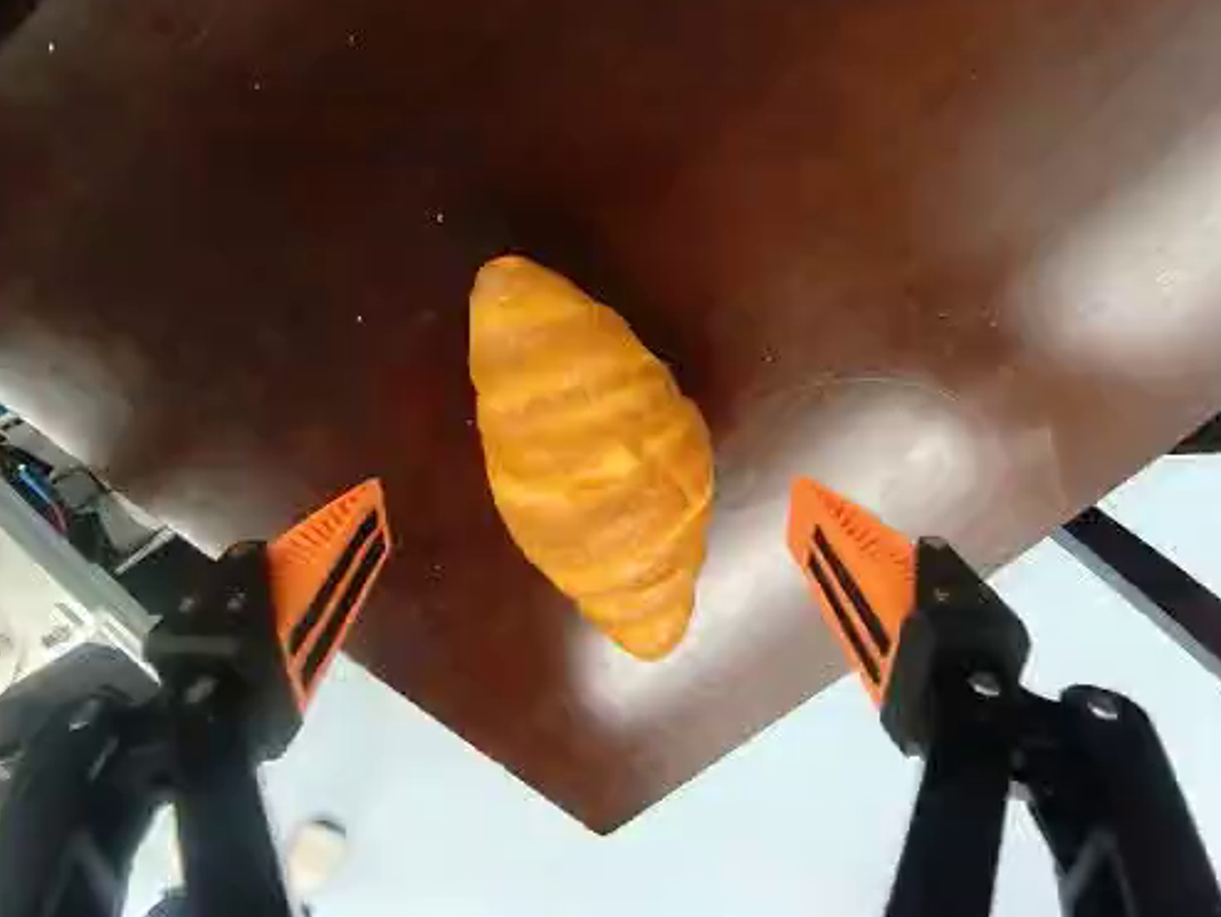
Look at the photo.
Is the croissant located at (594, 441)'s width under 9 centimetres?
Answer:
yes
